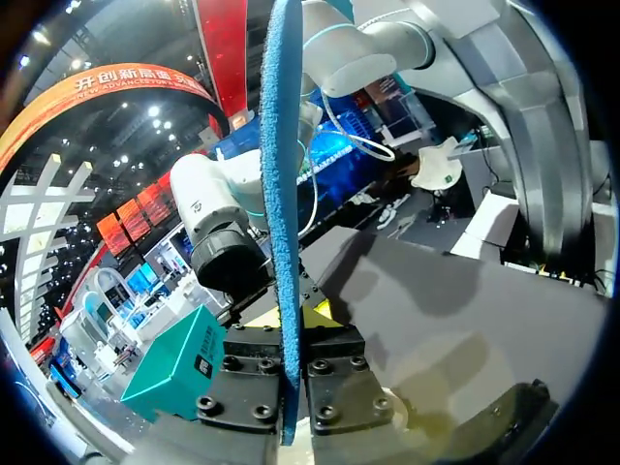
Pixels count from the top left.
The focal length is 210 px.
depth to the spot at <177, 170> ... 30.3 centimeters
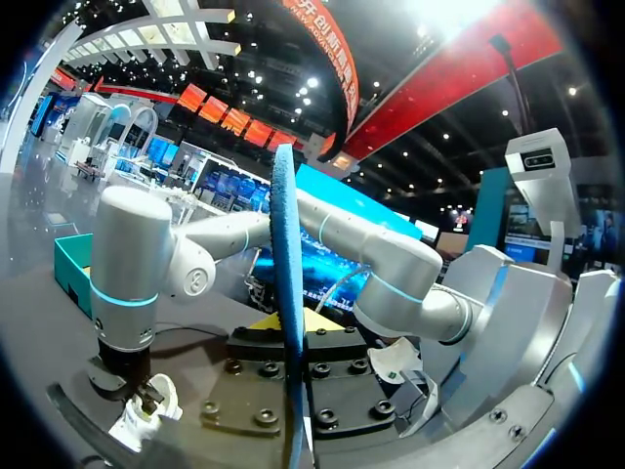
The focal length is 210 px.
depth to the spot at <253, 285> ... 280.1 centimeters
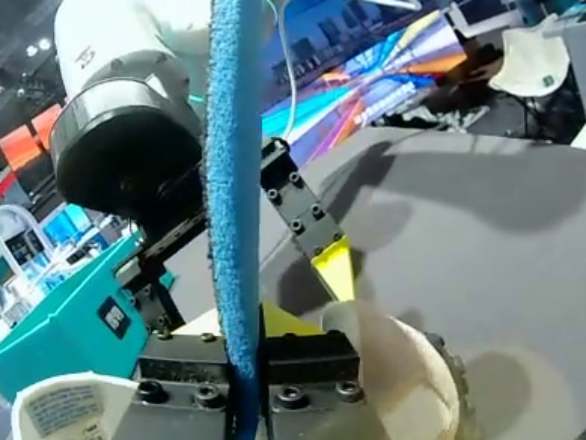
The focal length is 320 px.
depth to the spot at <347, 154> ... 75.1 centimeters
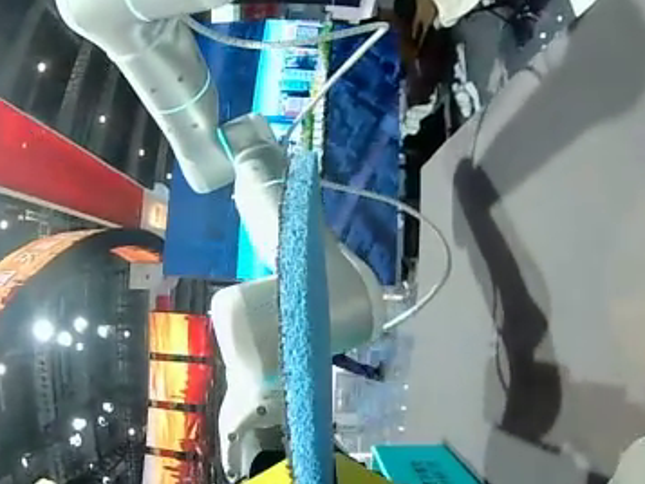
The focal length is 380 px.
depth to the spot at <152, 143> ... 707.9 centimeters
